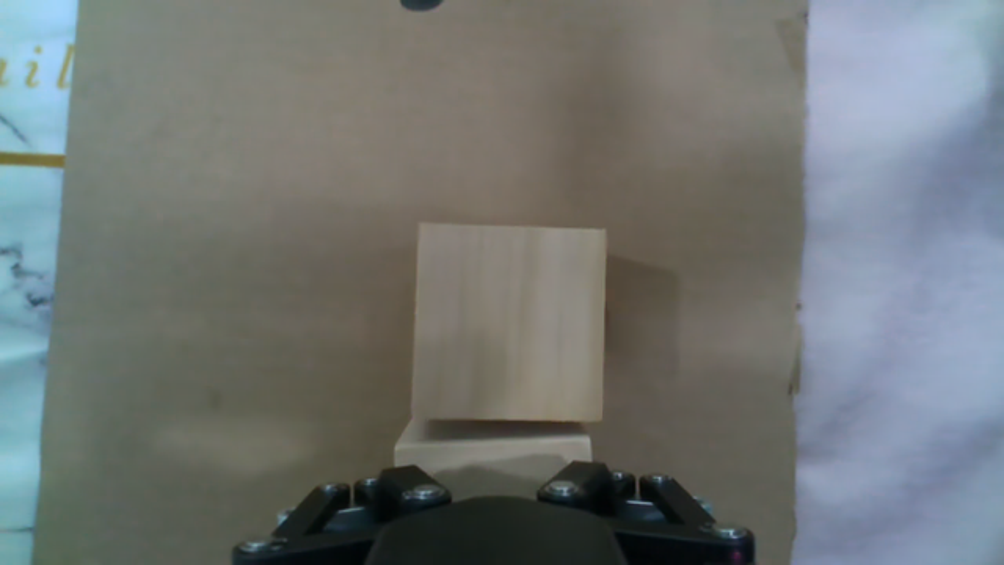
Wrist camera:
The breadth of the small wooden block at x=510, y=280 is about 5.5 centimeters.
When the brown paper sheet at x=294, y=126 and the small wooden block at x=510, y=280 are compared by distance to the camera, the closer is the small wooden block.
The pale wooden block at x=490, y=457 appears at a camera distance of 18.2 centimeters.
